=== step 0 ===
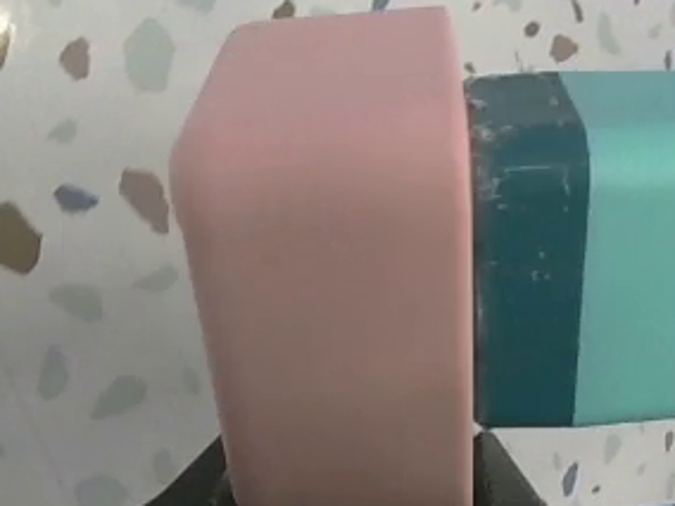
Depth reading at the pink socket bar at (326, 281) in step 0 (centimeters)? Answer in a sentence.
From where the picture was taken, the pink socket bar at (326, 281) in step 0 is about 8.5 centimetres away.
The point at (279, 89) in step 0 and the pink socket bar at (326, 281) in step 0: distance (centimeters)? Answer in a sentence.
The Euclidean distance from the point at (279, 89) in step 0 to the pink socket bar at (326, 281) in step 0 measures 1.8 centimetres.
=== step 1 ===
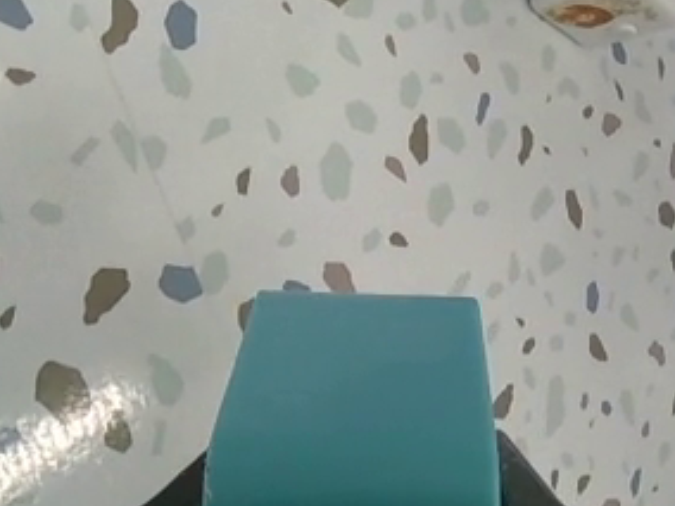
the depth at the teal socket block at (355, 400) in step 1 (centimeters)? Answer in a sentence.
Relative to the camera, the teal socket block at (355, 400) in step 1 sits at a depth of 10.6 centimetres.
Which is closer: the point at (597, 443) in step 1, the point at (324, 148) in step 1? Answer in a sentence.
For the point at (597, 443) in step 1 versus the point at (324, 148) in step 1, closer to the camera is the point at (324, 148) in step 1.
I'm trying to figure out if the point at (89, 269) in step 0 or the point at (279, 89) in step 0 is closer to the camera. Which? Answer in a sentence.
Between the point at (89, 269) in step 0 and the point at (279, 89) in step 0, the one that comes first in depth is the point at (279, 89) in step 0.
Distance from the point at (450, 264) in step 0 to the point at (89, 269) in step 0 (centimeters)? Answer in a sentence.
The vector from the point at (89, 269) in step 0 to the point at (450, 264) in step 0 has a length of 19.0 centimetres.
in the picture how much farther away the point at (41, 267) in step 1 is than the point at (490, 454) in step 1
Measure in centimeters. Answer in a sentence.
From the camera, the point at (41, 267) in step 1 is more distant than the point at (490, 454) in step 1 by 16.4 centimetres.
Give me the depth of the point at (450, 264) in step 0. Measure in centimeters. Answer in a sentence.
Along the camera's viewing axis, the point at (450, 264) in step 0 is 8.4 centimetres out.
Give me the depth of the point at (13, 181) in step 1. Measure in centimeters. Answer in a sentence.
The picture puts the point at (13, 181) in step 1 at a depth of 25.9 centimetres.
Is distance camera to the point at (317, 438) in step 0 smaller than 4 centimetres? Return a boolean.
False
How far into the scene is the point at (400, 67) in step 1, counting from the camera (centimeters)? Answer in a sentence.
The point at (400, 67) in step 1 is at a depth of 37.0 centimetres.
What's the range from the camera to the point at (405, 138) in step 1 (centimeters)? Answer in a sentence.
Along the camera's viewing axis, the point at (405, 138) in step 1 is 36.9 centimetres out.
